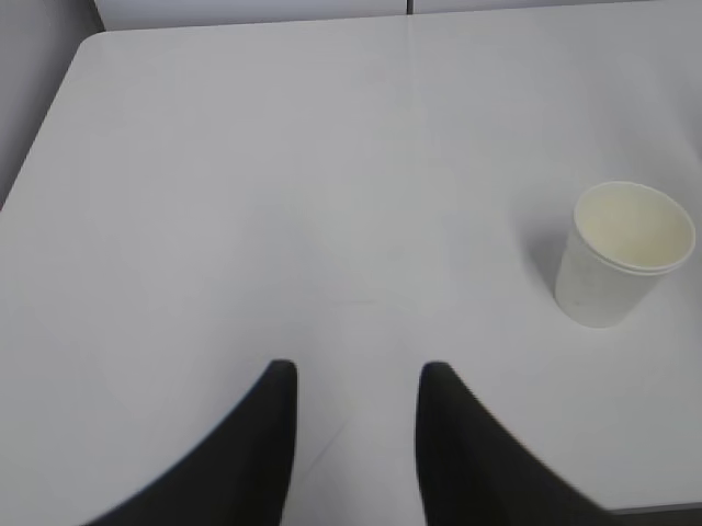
width check, the cup vs 0.051 meters: is it wider -> Yes
Checking: how far is the cup from my camera right now? A rough figure will do. -> 0.36 meters, roughly.
Sanity check: how long is the cup really? A rough figure will do. -> That's around 0.10 meters.
